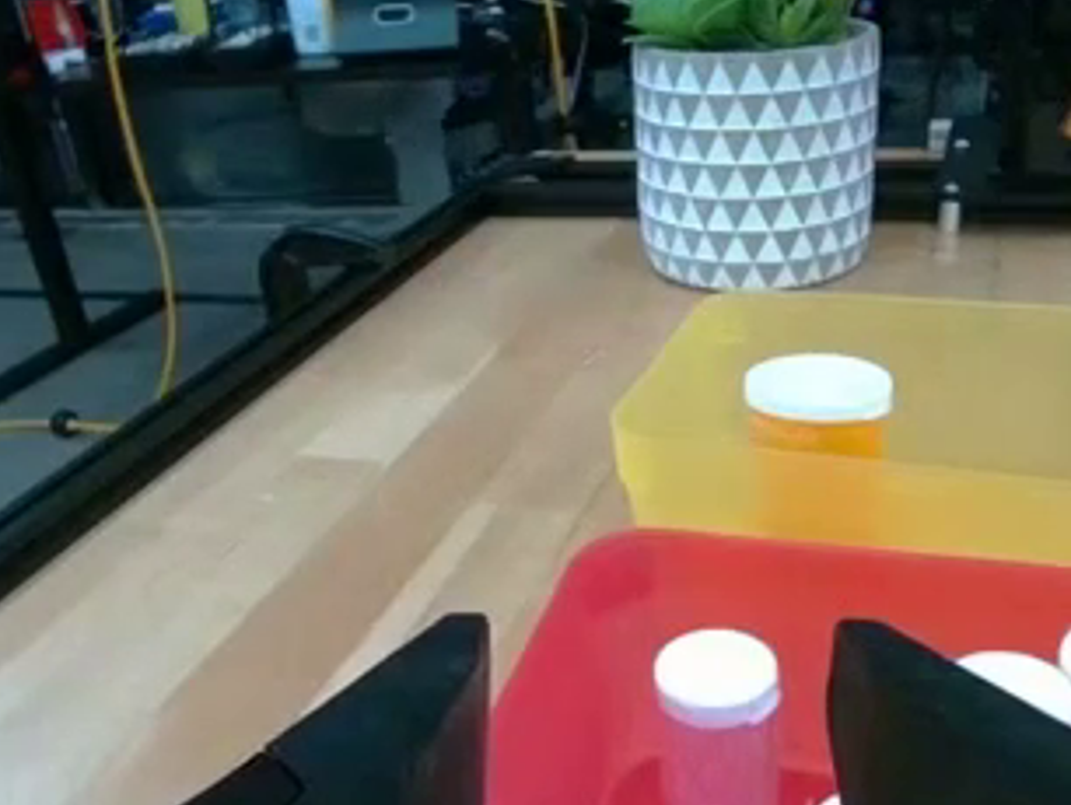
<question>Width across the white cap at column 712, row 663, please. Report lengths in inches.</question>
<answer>1.0 inches</answer>
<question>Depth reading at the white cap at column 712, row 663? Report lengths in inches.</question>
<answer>9.7 inches</answer>
